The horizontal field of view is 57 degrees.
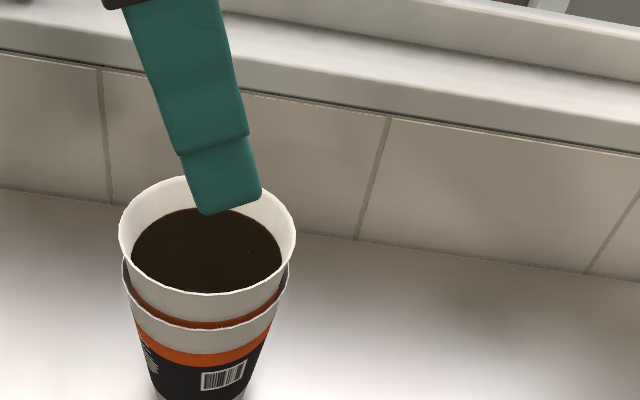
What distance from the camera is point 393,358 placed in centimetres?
39.9

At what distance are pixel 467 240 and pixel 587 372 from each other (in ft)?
0.43

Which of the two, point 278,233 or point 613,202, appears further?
point 613,202

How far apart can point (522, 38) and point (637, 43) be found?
0.08 m

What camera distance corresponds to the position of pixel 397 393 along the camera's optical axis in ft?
1.25

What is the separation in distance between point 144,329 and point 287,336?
135 mm

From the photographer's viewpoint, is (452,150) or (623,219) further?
(623,219)

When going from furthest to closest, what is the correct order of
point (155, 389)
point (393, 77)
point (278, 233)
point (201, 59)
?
point (393, 77) → point (155, 389) → point (278, 233) → point (201, 59)

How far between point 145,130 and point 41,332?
0.15m

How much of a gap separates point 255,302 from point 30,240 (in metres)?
0.24

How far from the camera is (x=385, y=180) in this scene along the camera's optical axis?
44.4 cm

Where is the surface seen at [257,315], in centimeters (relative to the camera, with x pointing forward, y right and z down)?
(27.6, -2.9, 5.4)

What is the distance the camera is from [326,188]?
0.45 meters

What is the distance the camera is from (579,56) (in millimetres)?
437

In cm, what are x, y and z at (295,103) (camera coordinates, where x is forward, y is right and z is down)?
(40.4, -1.7, -6.7)

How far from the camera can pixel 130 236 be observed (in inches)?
11.18

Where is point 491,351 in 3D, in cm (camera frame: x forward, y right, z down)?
(41.8, 12.2, 10.8)

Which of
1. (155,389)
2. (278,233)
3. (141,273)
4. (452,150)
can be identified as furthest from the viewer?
(452,150)

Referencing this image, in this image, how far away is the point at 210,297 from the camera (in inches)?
9.86

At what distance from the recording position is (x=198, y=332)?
0.27 m

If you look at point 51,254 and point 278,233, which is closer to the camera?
point 278,233

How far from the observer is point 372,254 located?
473 millimetres

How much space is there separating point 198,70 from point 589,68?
1.265 ft
